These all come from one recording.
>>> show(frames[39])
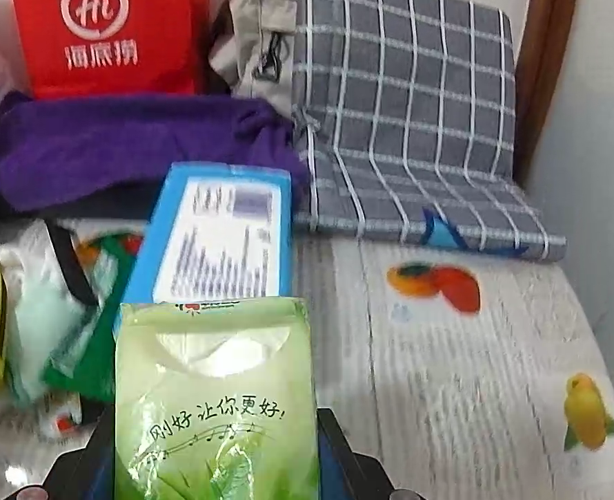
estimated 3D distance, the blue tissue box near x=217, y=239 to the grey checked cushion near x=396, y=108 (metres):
0.285
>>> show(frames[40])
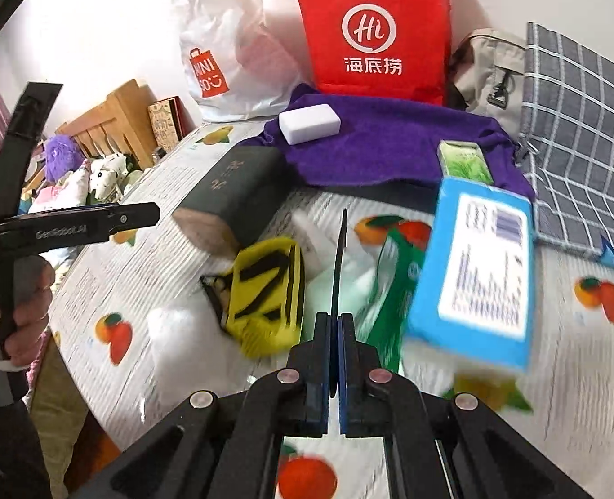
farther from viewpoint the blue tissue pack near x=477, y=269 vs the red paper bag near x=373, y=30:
red paper bag
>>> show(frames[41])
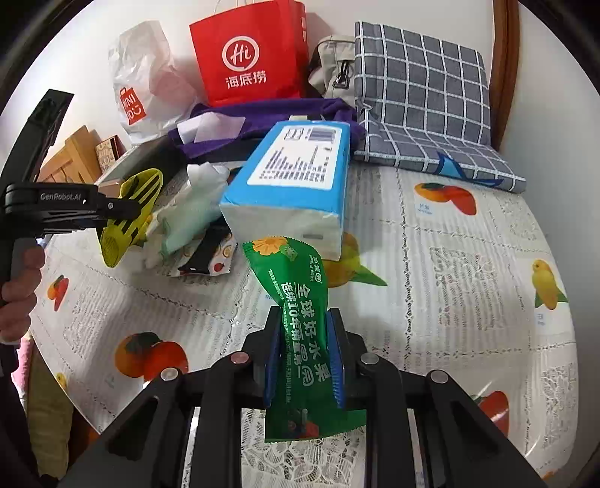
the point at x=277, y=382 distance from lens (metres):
0.086
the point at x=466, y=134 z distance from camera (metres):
0.301
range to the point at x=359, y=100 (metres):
0.309
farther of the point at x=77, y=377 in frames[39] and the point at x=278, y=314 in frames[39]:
point at x=77, y=377 in frames[39]
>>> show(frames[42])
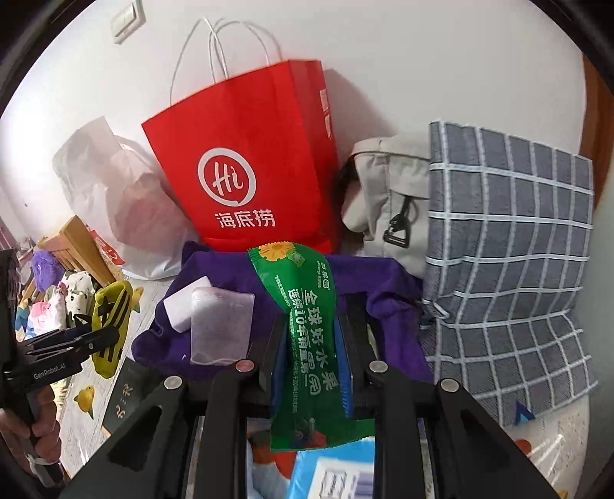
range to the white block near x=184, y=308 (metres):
0.289
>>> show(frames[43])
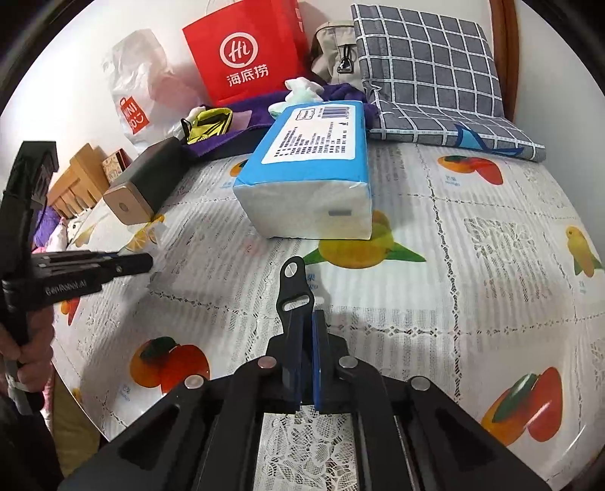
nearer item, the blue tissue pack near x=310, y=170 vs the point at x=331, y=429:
point at x=331, y=429
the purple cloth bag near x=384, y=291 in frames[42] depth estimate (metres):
0.249
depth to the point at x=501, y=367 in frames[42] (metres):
0.173
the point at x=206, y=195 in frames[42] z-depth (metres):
0.295
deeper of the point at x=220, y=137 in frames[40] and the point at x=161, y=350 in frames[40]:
point at x=220, y=137 in frames[40]
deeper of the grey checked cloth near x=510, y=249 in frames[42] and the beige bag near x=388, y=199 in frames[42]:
beige bag
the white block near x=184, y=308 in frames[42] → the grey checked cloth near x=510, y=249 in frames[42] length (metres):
0.401
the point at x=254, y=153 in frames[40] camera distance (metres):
0.295
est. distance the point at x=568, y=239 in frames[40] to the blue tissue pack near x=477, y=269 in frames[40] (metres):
0.156
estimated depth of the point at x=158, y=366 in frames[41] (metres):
0.136
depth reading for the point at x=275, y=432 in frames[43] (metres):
0.100
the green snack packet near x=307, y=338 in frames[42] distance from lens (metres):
0.104
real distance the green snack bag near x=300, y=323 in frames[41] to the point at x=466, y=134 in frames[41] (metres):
0.436
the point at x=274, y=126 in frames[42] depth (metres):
0.210
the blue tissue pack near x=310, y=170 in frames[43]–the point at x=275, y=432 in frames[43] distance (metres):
0.155
